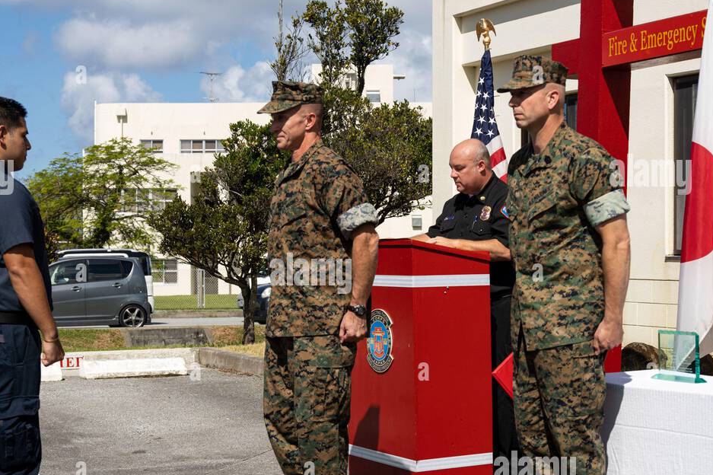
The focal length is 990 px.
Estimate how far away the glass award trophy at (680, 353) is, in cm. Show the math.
Opposite edges: (680, 330), (680, 381)
Real span ≈ 23.5 cm
Apparent span = 381 - 330 = 51 px
Distance = focal length · real span / apparent span = 990 · 23.5 / 51 = 456.2 cm
